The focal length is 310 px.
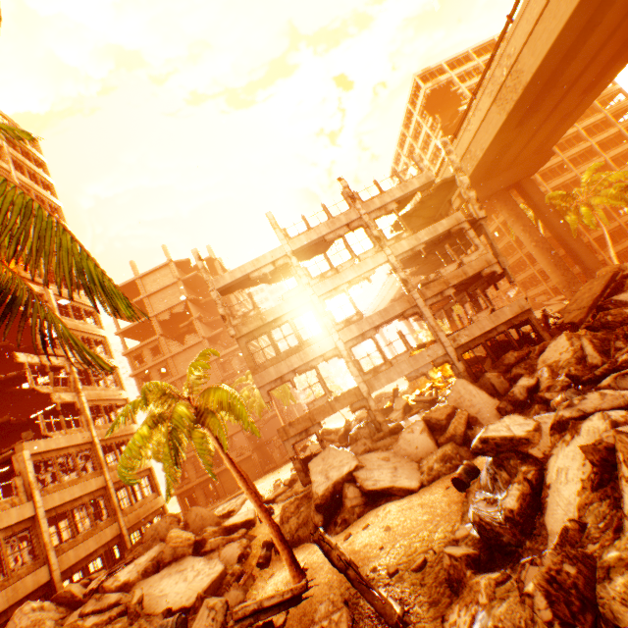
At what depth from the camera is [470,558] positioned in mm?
6621

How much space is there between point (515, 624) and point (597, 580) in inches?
65.7

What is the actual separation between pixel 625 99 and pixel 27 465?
80377 millimetres

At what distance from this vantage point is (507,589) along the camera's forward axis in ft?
17.8

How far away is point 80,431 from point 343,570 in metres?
20.6

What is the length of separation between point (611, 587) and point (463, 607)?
3.14 metres

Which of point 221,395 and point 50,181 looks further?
point 50,181

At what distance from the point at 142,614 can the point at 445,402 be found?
1453 centimetres

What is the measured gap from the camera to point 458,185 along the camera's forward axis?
1948 centimetres

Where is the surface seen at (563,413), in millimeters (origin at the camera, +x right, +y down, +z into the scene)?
(5316, 2120, 6684)

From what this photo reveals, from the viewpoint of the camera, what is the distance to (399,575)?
7.59 metres

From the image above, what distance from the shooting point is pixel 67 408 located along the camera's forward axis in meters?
22.7

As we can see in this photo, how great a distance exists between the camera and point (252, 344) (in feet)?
141

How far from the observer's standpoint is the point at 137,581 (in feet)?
44.7

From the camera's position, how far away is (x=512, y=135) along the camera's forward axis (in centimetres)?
2673

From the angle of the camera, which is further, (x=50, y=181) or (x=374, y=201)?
(x=50, y=181)

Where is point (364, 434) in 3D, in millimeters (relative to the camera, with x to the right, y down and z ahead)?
(2562, 6095, 15922)

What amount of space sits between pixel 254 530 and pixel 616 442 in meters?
16.6

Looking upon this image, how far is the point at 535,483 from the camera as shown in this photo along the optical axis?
22.4 ft

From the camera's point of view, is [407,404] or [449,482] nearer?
[449,482]

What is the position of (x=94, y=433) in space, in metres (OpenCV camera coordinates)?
(-14.93, 8.12, 21.38)

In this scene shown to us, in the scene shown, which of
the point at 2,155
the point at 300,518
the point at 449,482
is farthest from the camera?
the point at 2,155

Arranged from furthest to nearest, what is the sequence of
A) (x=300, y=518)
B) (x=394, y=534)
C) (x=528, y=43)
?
(x=528, y=43), (x=300, y=518), (x=394, y=534)
